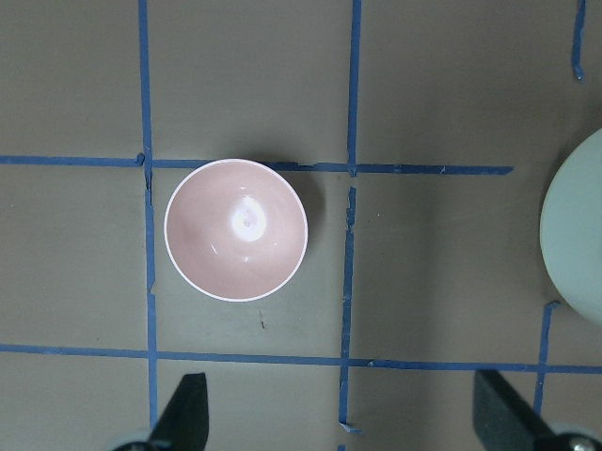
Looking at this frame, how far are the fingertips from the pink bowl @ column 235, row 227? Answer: 14.6 inches.
